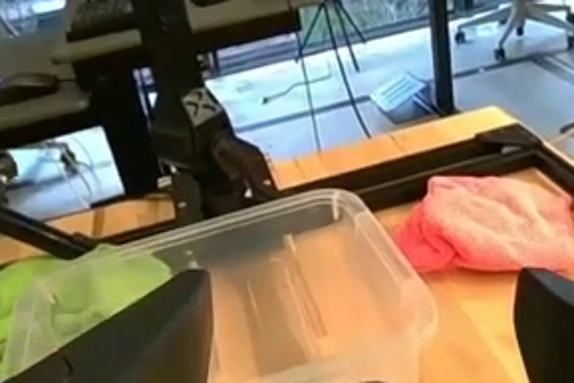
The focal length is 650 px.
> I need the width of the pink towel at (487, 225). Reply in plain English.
Just about 0.170 m.
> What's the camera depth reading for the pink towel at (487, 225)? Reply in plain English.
0.633 m.
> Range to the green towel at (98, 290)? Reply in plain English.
0.505 m.
